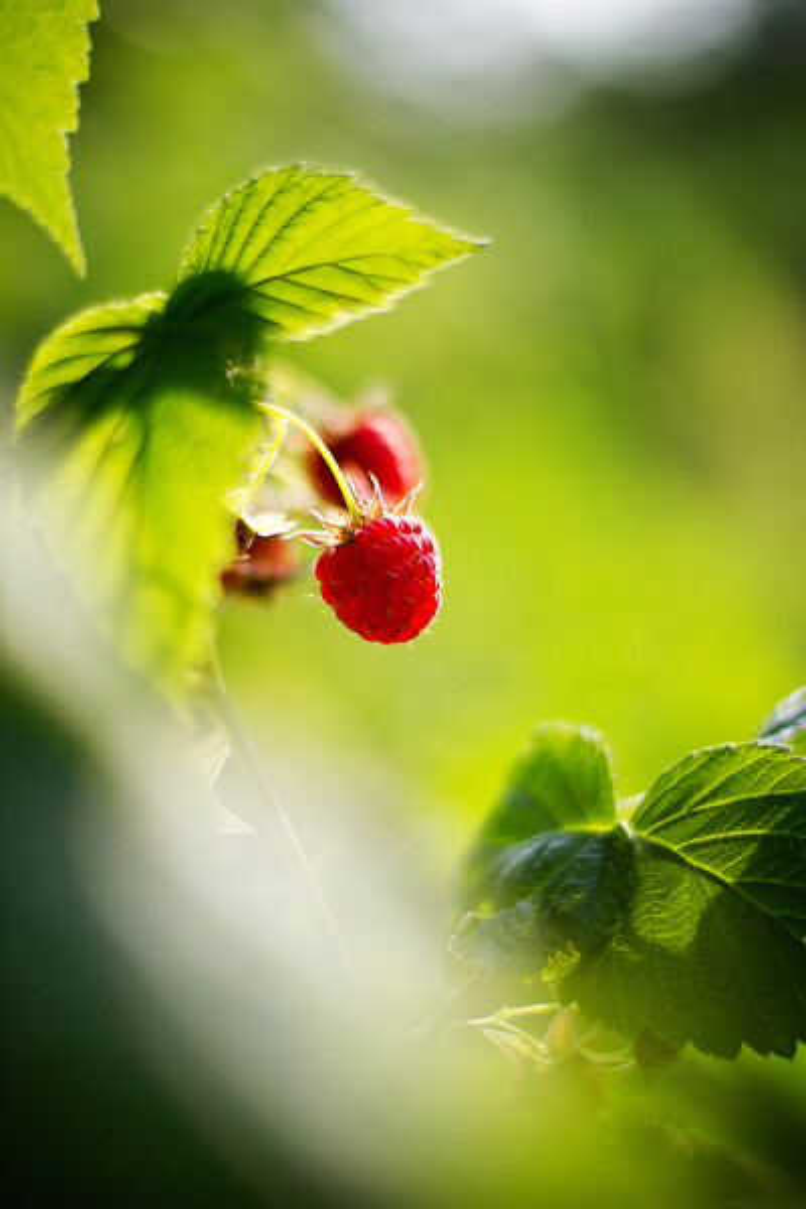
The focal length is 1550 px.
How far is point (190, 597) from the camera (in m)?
0.168
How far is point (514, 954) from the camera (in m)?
0.209
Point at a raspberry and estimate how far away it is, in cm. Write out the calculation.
Position in the image: (381, 577)
Edge pixels: (375, 516), (387, 641)
Size in the image = sqrt((387 - 375)^2 + (641 - 516)^2) = 126 px
Physical size ≈ 1.8 cm
Distance from the camera = focal length * physical size / size in the image = 1550 * 1.8 / 126 = 22.1 cm
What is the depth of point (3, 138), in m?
0.199
